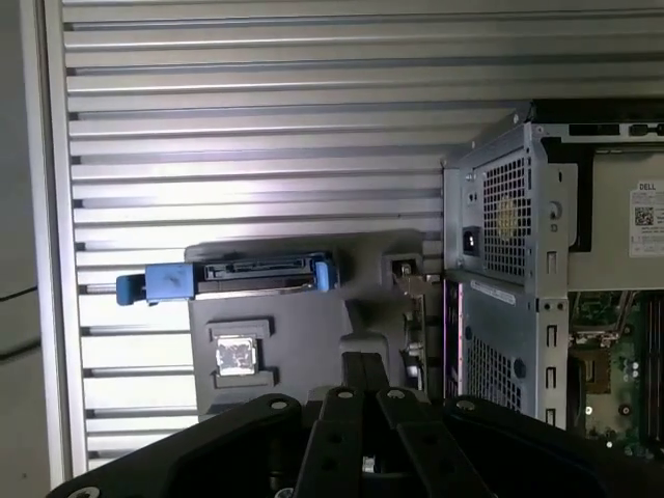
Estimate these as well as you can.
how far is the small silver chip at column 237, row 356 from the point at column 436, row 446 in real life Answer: About 11.9 inches.
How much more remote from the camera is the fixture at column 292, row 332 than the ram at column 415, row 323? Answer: About 2.4 inches.
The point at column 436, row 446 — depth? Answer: About 3.4 inches.
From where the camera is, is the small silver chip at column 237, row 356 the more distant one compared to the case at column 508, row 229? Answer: Yes.
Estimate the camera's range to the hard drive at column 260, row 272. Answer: About 8.9 inches.
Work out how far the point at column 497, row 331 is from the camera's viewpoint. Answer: About 10.2 inches.
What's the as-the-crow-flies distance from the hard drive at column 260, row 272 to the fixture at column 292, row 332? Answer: About 6.3 inches.
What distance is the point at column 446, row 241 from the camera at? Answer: About 14.6 inches.
